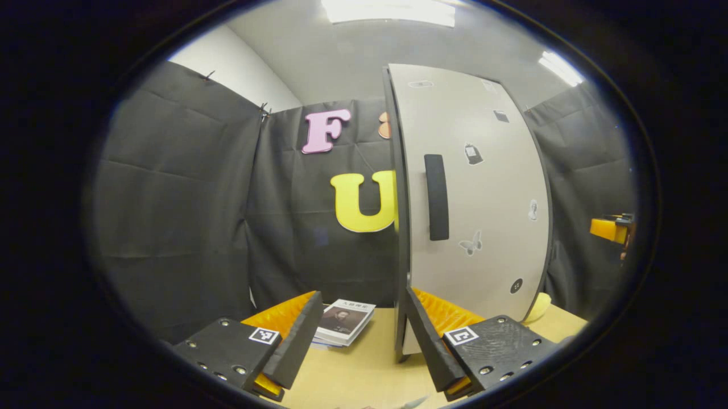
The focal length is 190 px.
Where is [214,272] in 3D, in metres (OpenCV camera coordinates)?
(-0.210, 0.106, 0.178)

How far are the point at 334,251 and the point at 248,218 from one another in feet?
0.495

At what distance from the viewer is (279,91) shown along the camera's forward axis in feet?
1.645

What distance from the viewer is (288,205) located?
25.1 cm

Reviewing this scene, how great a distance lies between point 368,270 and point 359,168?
0.158 meters

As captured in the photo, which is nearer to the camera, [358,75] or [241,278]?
[241,278]

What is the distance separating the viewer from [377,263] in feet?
0.742

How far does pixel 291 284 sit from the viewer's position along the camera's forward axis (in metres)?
0.235

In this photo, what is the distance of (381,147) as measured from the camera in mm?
256

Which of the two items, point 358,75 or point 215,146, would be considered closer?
point 215,146

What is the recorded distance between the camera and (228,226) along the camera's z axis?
8.48 inches

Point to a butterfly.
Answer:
[472, 245]

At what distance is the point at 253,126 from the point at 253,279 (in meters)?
0.310

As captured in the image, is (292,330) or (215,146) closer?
(292,330)

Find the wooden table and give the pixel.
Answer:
(352, 369)

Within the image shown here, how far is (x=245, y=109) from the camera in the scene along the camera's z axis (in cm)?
24.8

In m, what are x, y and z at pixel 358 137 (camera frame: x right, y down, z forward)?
(-0.007, -0.123, 0.266)

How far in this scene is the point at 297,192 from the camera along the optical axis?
25.5 centimetres
